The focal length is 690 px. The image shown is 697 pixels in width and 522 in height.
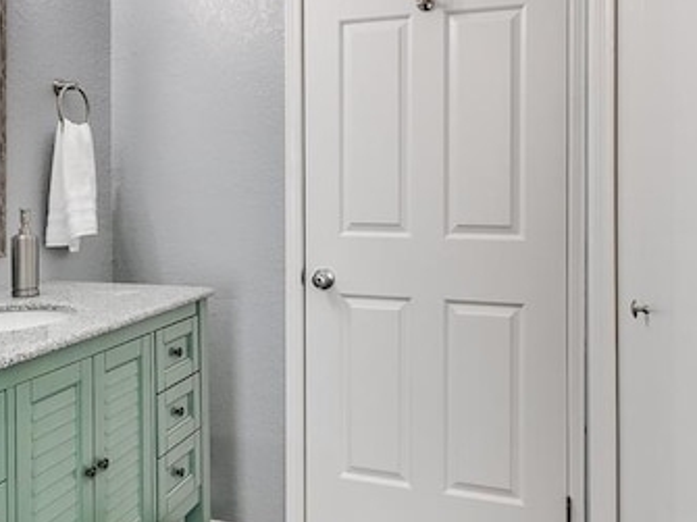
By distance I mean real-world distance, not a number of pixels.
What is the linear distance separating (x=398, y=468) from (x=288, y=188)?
93cm

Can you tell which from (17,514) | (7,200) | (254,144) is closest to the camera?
(17,514)

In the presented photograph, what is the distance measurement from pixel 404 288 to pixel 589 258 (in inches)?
21.8

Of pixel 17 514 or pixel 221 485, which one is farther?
pixel 221 485

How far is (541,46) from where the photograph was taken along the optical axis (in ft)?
6.43

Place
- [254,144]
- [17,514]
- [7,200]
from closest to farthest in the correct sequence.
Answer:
[17,514] < [7,200] < [254,144]

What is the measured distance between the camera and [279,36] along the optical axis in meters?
2.14

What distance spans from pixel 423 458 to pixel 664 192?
4.20 feet

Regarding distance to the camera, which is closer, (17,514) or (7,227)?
(17,514)

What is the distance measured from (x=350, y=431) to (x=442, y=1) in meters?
1.35

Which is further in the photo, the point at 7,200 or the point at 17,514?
the point at 7,200

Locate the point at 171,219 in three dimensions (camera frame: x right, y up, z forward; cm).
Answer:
(-61, 14, 230)

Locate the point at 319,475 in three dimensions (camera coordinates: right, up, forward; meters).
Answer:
(-0.10, -0.67, 2.31)

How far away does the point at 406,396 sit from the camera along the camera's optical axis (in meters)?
2.21

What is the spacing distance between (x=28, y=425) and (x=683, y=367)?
3.58ft

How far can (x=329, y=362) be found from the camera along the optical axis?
2253 millimetres

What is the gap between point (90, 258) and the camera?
7.35ft

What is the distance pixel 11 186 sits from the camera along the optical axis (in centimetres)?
188

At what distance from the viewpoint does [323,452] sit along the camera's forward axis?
2296mm

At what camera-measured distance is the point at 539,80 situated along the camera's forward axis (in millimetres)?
1976

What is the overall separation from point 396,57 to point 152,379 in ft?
3.82

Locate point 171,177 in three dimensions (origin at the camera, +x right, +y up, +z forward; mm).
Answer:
(-606, 285, 2283)

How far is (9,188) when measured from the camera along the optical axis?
188cm
